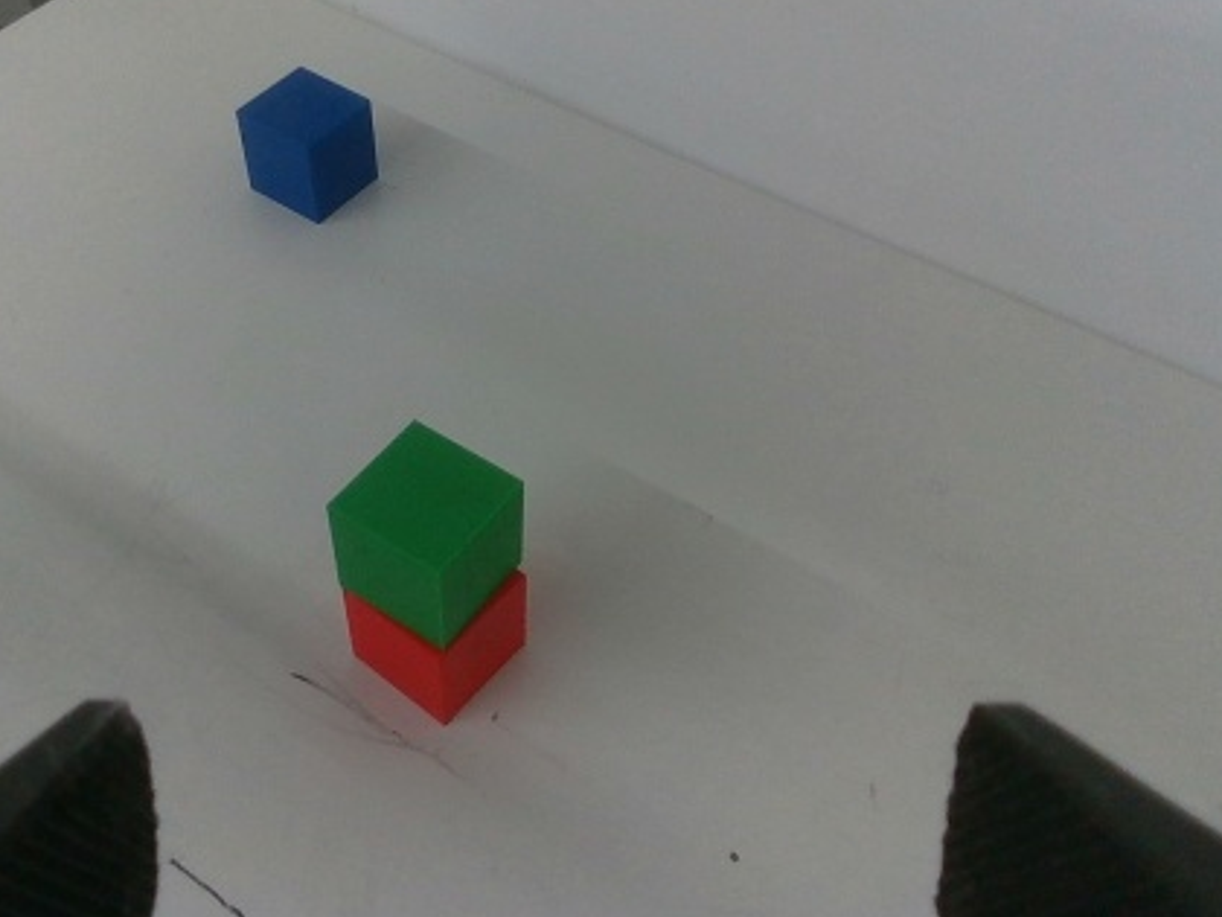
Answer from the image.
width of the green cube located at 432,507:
67 mm
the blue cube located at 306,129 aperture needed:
78 mm
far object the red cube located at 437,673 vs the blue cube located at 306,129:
The blue cube
